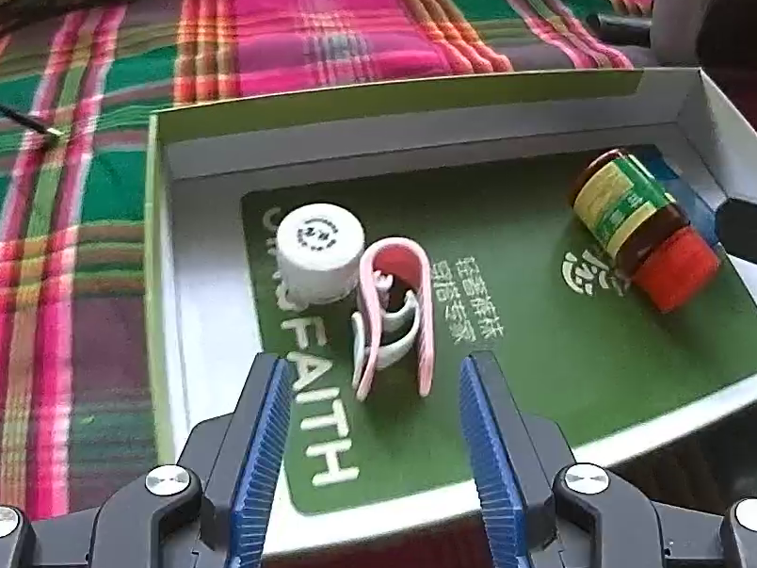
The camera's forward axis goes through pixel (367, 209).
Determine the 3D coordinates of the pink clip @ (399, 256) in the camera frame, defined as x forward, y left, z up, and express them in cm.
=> [18.0, -0.9, -1.2]
